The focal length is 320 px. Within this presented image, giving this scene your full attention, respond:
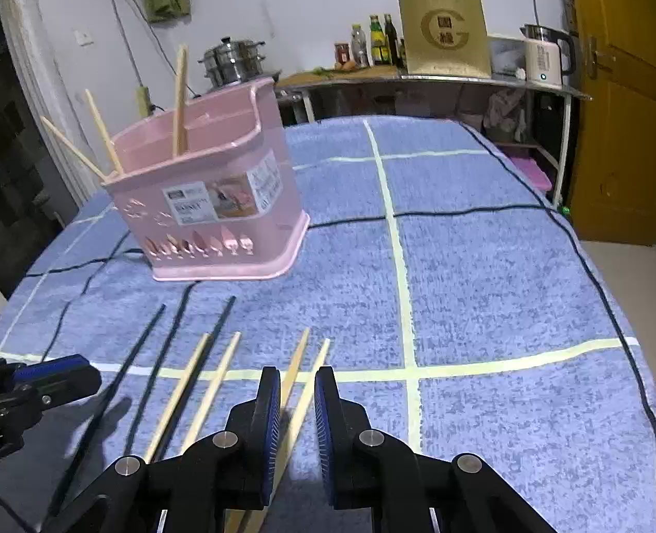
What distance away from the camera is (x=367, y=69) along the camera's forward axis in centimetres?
108.2

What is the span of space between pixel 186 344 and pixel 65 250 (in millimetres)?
388

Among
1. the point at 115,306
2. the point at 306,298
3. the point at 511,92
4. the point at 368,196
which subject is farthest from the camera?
the point at 511,92

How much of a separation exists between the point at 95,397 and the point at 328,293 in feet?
0.640

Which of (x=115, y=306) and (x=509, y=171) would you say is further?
(x=509, y=171)

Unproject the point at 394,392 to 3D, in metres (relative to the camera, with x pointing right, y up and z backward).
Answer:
(0.037, -0.066, -0.158)

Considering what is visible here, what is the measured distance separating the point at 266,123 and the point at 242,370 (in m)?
0.172

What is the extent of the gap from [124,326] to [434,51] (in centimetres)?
115.4

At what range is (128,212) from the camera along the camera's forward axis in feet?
0.757

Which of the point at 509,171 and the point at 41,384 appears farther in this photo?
the point at 509,171

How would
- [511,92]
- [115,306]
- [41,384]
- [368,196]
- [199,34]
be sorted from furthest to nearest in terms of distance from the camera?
[199,34] > [511,92] > [368,196] > [115,306] > [41,384]

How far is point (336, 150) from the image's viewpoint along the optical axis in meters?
0.435

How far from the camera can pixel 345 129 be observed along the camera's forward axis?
495mm

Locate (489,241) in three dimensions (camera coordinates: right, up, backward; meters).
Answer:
(0.131, 0.022, -0.235)

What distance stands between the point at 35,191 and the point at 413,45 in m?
3.435

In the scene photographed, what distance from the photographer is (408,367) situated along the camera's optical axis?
0.553ft

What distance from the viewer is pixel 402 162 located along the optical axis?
37.4 centimetres

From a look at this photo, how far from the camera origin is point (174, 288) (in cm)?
25.3

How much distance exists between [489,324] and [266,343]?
0.142 metres

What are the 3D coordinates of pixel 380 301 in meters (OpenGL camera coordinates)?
(0.035, -0.023, -0.209)

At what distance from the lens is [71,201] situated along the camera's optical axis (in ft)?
4.595

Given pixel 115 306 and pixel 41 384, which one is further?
pixel 115 306

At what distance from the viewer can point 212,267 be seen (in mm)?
258
